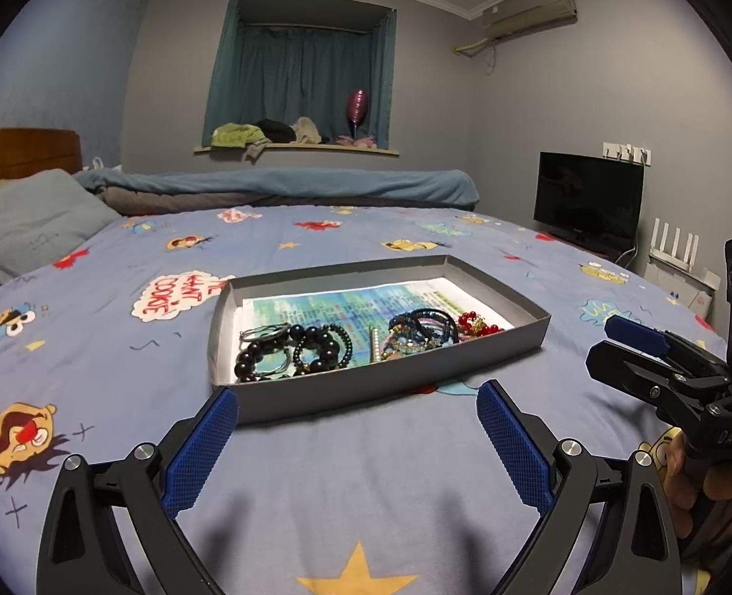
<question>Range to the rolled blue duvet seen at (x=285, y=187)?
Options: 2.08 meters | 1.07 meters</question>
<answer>1.07 meters</answer>
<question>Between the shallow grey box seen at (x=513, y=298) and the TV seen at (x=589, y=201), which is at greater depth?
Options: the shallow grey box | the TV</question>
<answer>the TV</answer>
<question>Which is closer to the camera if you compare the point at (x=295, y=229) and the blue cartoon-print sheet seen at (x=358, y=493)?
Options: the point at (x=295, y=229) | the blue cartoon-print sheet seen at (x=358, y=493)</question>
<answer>the blue cartoon-print sheet seen at (x=358, y=493)</answer>
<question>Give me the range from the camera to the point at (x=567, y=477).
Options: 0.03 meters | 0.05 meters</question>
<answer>0.05 meters</answer>
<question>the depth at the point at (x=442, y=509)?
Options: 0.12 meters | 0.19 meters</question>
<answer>0.12 meters</answer>
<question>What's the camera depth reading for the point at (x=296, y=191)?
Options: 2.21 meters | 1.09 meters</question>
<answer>1.09 meters</answer>
